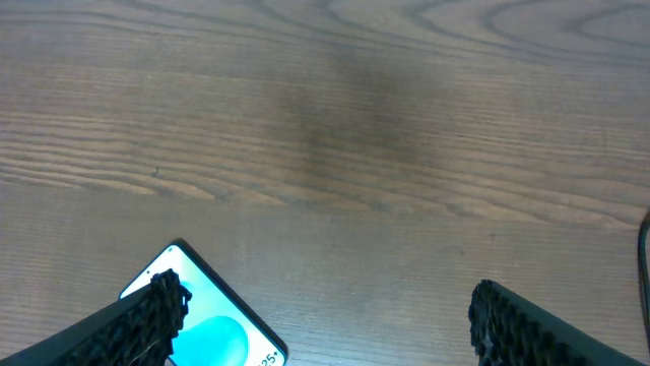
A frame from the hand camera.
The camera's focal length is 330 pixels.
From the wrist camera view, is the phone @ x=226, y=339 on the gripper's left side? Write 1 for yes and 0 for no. 1
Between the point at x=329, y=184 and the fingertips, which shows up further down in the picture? the fingertips
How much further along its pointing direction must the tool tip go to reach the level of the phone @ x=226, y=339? 13.5 cm
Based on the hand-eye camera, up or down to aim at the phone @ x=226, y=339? down
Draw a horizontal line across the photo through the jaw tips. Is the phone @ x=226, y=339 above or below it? below
